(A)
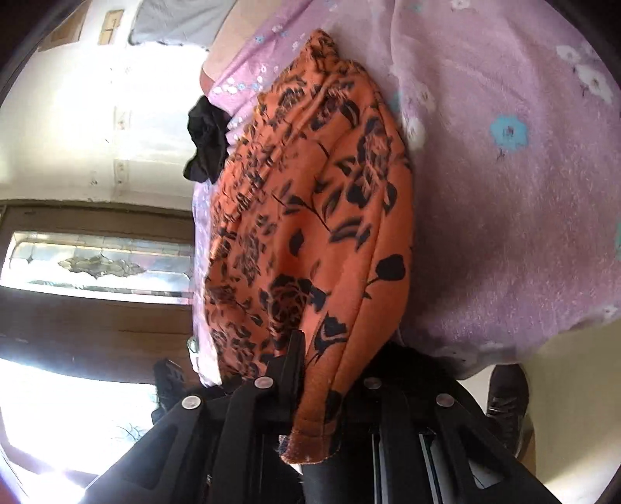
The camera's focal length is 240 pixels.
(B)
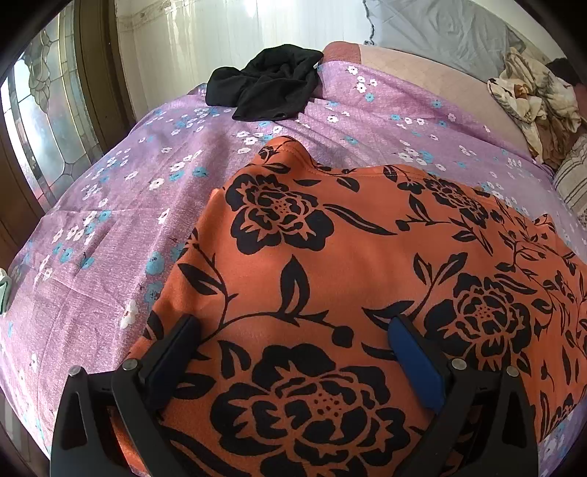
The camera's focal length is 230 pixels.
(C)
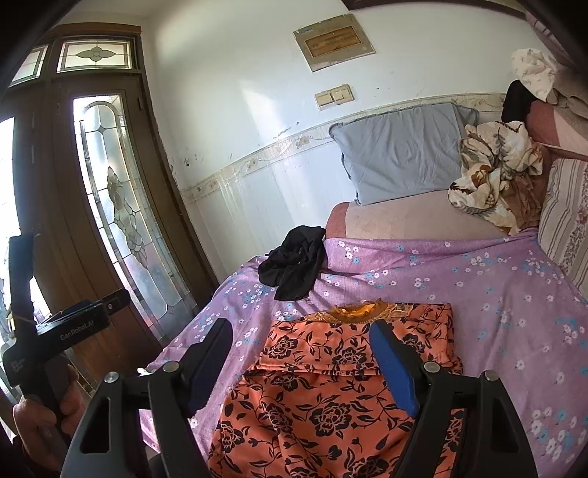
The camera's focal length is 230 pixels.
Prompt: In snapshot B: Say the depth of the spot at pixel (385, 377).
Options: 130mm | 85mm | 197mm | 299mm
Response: 85mm

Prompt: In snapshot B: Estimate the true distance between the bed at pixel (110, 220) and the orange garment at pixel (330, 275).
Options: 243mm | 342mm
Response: 243mm

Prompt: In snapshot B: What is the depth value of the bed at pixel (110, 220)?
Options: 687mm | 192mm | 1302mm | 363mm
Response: 192mm

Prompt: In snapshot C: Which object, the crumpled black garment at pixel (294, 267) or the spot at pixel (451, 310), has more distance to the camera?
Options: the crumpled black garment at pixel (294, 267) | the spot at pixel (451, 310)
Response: the crumpled black garment at pixel (294, 267)

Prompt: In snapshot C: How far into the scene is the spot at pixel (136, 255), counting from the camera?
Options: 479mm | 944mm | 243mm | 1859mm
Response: 944mm

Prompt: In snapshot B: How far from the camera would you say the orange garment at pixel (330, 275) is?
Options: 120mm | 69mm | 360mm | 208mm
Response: 120mm

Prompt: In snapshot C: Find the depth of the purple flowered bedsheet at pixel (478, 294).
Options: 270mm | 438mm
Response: 438mm

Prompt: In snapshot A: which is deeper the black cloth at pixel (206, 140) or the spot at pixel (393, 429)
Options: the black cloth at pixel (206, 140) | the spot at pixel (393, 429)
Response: the black cloth at pixel (206, 140)

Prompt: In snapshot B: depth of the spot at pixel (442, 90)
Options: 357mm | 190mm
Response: 357mm

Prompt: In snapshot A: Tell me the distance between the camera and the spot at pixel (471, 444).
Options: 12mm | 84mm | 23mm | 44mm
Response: 44mm

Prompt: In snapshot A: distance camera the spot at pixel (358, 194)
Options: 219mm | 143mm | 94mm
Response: 143mm

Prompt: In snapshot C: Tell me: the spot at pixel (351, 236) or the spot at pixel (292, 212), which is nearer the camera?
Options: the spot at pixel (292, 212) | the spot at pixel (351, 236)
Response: the spot at pixel (351, 236)

